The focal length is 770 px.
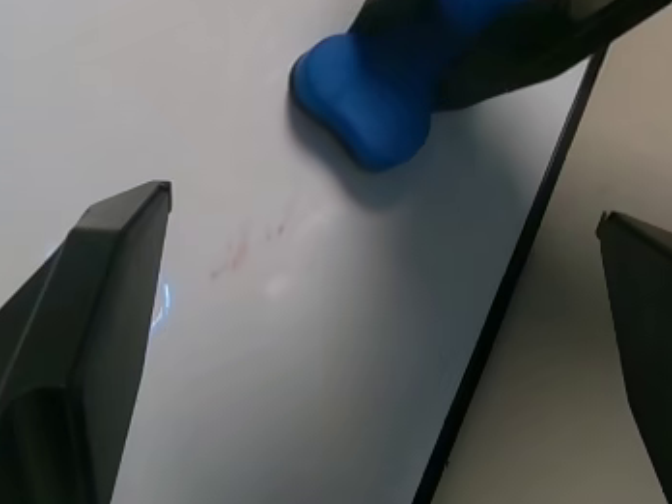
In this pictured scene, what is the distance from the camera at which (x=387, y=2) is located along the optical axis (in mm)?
224

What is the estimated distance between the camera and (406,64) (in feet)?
0.795

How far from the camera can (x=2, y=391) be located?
2.98 inches

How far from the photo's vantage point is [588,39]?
0.201 metres

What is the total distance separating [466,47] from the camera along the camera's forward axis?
0.791 feet
